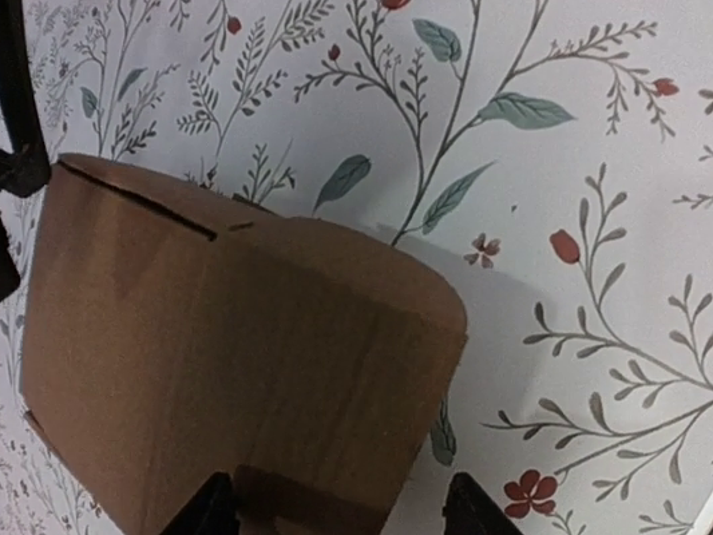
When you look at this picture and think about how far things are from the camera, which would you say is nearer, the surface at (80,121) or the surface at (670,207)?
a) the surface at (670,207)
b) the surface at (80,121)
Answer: a)
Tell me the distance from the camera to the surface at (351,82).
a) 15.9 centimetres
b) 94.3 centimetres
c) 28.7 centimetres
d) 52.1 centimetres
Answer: a)
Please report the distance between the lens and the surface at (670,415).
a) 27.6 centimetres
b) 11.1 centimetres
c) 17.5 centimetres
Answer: b)
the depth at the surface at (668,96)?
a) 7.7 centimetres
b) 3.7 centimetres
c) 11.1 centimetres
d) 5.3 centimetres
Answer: c)
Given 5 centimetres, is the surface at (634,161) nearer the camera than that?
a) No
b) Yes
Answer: a)
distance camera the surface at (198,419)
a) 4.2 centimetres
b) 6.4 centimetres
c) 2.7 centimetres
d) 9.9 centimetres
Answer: d)
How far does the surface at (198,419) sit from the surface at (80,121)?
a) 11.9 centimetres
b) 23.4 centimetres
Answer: b)
